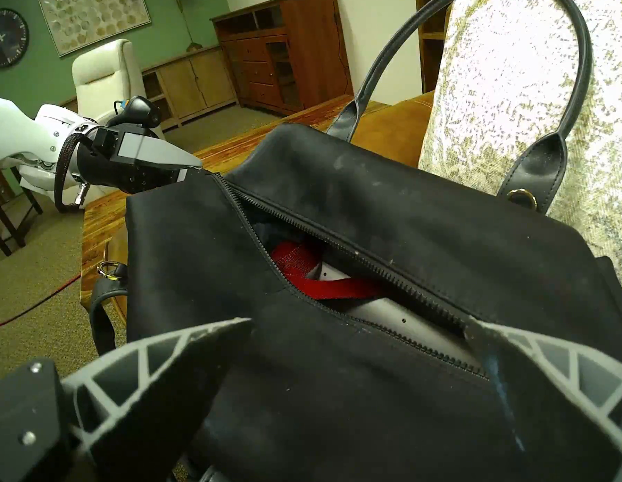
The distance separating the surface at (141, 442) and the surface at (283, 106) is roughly 318.7 centimeters.
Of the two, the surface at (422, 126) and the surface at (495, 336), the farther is the surface at (422, 126).
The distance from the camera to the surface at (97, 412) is 6.5 centimeters.
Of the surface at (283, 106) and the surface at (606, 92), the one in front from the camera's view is the surface at (606, 92).
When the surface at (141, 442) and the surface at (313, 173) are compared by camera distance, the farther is the surface at (313, 173).
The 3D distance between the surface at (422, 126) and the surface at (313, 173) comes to 43.5 centimeters.
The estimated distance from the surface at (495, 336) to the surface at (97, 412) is 9.4 centimeters.
